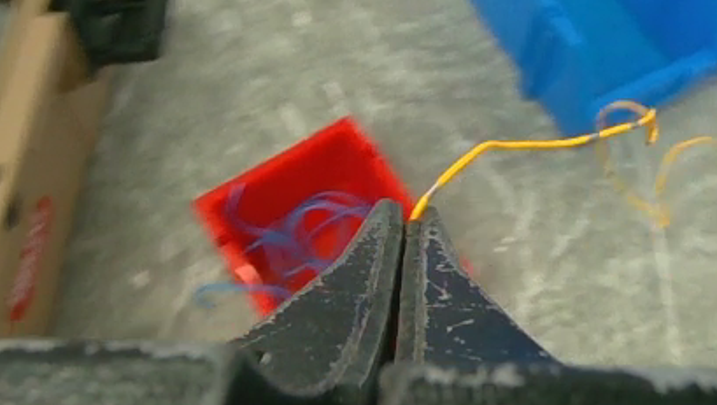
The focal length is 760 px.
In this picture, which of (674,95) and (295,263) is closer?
(295,263)

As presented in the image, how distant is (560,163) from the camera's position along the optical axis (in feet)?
1.951

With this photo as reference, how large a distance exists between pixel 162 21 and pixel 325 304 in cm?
41.4

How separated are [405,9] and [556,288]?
0.276 m

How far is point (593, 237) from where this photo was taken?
0.569 meters

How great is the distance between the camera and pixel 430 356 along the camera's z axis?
0.078m

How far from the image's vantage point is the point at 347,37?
25.37 inches

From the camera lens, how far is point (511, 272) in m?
0.559

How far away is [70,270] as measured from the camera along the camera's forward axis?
0.562 meters

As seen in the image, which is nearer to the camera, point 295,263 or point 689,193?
point 295,263

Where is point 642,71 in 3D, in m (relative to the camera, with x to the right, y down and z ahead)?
(0.247, -0.114, 0.628)

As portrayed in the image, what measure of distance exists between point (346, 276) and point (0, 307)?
1.276ft

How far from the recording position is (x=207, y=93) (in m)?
0.621

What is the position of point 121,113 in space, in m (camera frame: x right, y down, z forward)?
(-0.184, -0.072, 0.614)

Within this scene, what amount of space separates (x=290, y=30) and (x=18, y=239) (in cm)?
28.8

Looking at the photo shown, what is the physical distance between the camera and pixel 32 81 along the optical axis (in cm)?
42.3

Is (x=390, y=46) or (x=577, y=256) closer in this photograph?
(x=577, y=256)

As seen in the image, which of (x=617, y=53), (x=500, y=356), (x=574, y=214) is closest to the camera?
(x=500, y=356)

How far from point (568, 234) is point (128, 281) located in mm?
322

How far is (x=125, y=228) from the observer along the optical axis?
1.886ft

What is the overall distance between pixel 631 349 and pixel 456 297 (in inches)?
19.06

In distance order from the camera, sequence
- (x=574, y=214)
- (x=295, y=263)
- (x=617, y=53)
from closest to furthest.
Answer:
(x=295, y=263)
(x=574, y=214)
(x=617, y=53)

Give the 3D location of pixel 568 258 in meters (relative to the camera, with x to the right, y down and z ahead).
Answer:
(0.159, 0.042, 0.563)
